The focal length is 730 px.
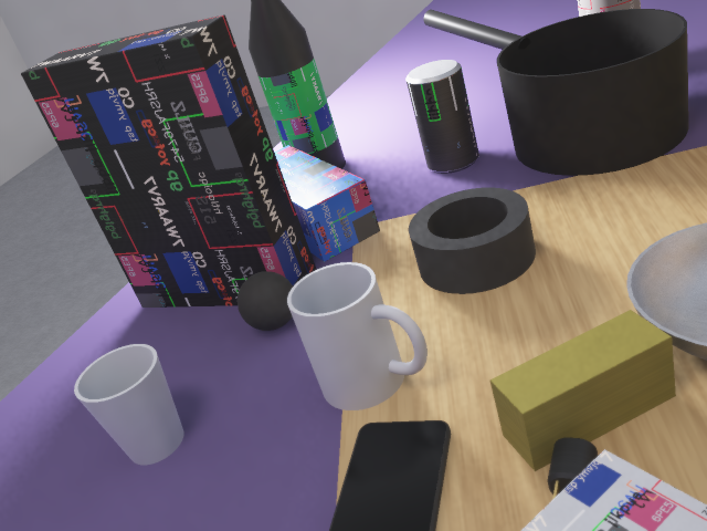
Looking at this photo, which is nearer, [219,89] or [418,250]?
[219,89]

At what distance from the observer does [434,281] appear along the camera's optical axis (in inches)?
26.60

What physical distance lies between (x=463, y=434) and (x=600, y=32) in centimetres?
58.6

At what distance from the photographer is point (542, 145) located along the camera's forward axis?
31.35 inches

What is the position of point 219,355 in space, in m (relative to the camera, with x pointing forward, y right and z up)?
(0.693, -0.128, -0.086)

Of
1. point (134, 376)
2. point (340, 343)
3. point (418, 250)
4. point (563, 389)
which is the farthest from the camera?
point (418, 250)

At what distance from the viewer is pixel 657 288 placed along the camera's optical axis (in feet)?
1.850

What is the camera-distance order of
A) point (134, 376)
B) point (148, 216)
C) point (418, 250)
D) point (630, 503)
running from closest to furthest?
point (630, 503)
point (134, 376)
point (418, 250)
point (148, 216)

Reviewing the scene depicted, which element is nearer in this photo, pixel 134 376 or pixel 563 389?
pixel 563 389

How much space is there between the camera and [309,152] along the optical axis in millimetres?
960

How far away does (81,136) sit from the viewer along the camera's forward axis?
2.290ft

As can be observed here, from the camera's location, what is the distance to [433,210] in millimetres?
711

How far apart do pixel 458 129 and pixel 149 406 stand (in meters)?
0.489

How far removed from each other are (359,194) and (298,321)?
269mm

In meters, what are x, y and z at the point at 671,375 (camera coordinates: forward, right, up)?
(0.483, 0.211, -0.073)

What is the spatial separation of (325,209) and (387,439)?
1.007 ft

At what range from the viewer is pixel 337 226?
77.8 cm

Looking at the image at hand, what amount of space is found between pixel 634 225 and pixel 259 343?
1.216ft

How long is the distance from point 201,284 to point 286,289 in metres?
0.125

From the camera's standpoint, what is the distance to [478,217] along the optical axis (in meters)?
0.723

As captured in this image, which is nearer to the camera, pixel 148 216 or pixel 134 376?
pixel 134 376

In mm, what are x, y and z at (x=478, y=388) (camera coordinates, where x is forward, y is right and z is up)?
(554, 96, -94)

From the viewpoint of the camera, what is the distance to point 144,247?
2.484 ft
